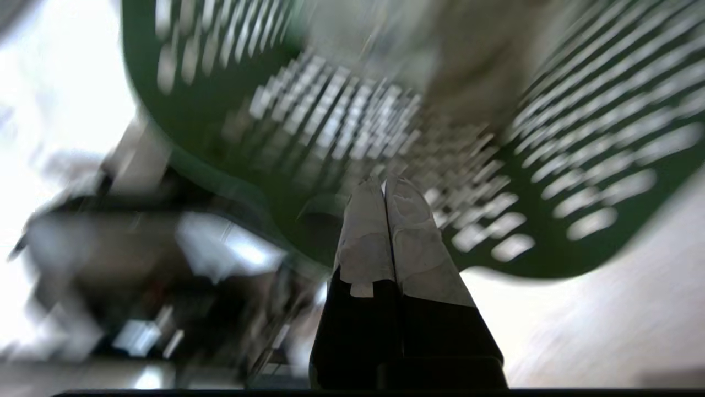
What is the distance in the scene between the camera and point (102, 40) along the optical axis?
21.20 inches

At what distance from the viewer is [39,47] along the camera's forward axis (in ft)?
1.784

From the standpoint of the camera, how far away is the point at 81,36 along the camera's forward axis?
537 mm

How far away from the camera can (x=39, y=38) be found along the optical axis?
1.764 feet
